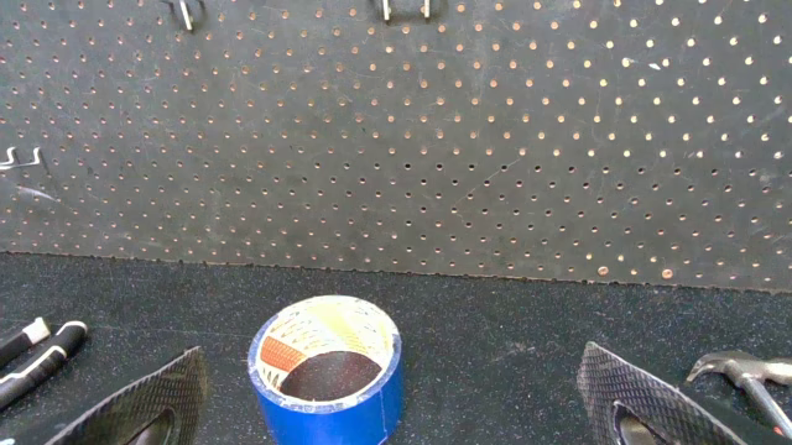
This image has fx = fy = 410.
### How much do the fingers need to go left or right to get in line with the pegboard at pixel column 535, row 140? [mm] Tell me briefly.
Approximately 102 mm right.

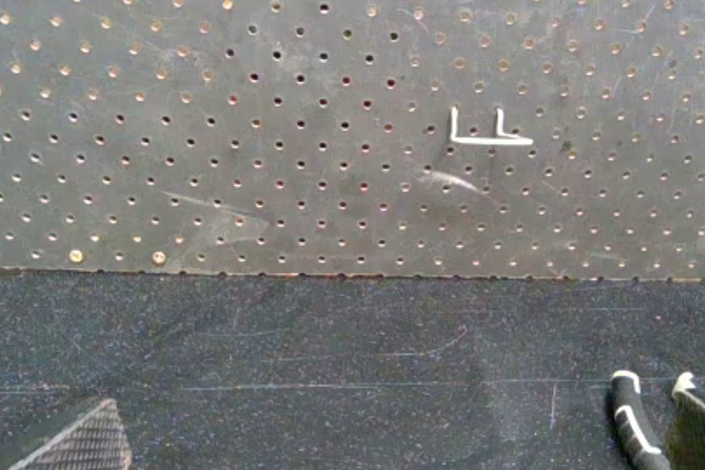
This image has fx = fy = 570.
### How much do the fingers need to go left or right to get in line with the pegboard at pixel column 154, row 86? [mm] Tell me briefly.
Approximately 145 mm left.

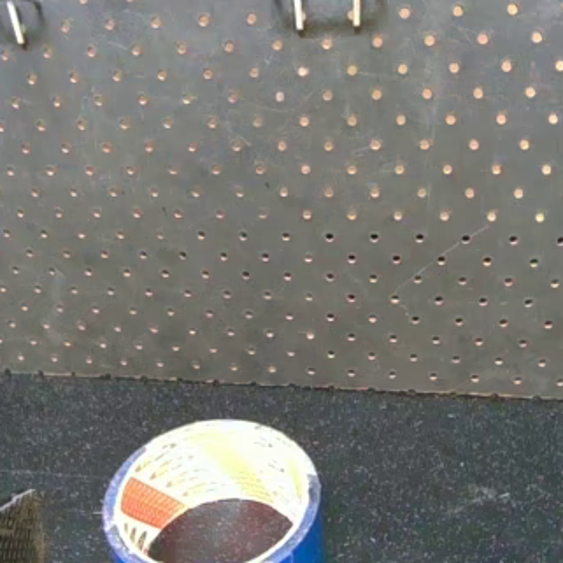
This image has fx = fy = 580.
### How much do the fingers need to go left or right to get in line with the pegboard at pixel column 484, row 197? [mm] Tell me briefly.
Approximately 90 mm right.

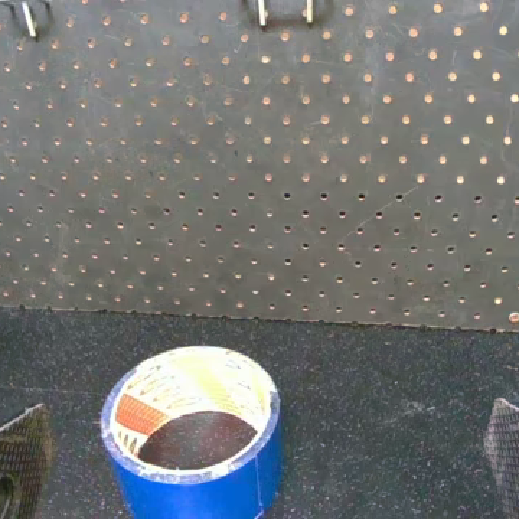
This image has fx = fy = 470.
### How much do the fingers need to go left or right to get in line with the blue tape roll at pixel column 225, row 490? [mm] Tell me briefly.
Approximately 21 mm left.

